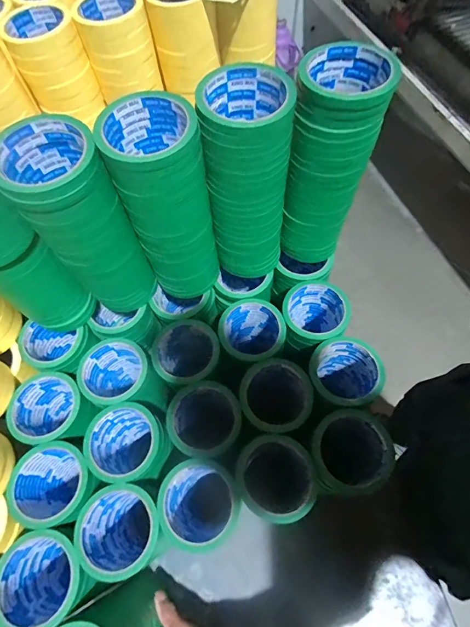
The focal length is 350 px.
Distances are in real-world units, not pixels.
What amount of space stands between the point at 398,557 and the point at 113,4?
0.950m

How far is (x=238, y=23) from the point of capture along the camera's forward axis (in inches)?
20.10

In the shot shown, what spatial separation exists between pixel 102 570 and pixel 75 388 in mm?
209

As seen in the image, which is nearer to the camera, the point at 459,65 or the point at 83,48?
the point at 83,48

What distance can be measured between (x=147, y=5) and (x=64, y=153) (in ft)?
0.959

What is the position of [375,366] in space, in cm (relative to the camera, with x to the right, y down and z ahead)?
(18.6, 7.1, 46.8)

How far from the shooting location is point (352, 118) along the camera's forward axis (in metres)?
0.325

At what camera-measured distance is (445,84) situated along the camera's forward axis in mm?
1695

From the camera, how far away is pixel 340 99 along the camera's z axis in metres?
0.312

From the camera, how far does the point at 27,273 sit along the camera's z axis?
41.4cm

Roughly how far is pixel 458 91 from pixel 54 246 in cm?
198.5

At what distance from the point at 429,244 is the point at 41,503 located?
1790 mm

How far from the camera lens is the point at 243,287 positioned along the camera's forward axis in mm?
653

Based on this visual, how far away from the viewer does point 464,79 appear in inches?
61.90

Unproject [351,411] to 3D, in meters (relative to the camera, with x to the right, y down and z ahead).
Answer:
(0.144, 0.121, 0.436)

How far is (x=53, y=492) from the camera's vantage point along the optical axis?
0.497m

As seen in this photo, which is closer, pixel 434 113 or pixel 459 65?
pixel 434 113

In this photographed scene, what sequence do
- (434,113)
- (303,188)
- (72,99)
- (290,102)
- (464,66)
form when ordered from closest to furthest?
(290,102), (303,188), (72,99), (434,113), (464,66)

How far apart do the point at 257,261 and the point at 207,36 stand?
0.336 meters

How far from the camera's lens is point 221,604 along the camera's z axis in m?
0.552

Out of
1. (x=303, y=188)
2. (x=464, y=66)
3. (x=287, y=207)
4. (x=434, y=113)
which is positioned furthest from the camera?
(x=464, y=66)

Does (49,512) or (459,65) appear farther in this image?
(459,65)

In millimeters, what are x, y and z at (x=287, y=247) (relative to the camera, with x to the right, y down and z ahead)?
(78, -97, 521)
